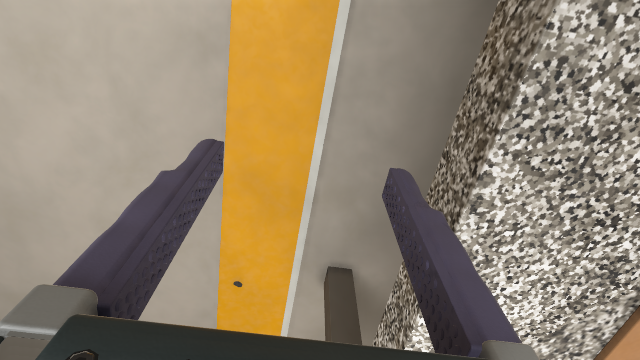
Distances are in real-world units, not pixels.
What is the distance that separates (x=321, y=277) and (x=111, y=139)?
91.6cm

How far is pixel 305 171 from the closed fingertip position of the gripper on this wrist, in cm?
99.1

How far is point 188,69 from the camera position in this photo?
1002 millimetres

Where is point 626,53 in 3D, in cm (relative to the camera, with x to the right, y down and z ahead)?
(21.2, -8.7, 23.3)

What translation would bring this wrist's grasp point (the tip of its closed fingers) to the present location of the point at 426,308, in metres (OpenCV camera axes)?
(0.040, 0.045, -0.063)

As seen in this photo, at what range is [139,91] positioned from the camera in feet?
3.381

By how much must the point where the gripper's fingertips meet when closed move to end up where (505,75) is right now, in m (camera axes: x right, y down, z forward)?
(0.150, -0.076, 0.093)

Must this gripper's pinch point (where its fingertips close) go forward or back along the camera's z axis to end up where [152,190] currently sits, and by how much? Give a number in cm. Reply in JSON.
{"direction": "back", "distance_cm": 5.6}

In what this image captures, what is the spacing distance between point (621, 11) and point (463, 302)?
0.250m

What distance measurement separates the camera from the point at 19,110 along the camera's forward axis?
1054 mm

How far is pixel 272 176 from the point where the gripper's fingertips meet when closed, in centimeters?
100.9

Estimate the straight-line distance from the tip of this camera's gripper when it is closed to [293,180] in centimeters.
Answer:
100.9

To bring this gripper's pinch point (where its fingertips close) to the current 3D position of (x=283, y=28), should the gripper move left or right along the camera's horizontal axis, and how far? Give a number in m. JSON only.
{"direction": "left", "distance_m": 0.096}

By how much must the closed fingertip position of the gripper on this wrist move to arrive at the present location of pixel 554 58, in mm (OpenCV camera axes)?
(169, -79, 66)

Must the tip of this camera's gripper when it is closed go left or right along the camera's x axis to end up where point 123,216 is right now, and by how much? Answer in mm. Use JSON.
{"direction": "left", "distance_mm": 50}

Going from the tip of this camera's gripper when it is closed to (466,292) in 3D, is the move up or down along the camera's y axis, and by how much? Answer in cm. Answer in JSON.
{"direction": "down", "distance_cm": 3.6}

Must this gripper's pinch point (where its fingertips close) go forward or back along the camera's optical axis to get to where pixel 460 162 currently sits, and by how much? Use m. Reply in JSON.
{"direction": "forward", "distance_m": 0.143}

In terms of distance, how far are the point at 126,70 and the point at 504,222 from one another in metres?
1.082

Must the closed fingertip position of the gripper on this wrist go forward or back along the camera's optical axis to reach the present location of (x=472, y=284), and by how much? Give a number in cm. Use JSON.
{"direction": "back", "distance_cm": 7.1}

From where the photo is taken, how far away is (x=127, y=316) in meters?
0.081
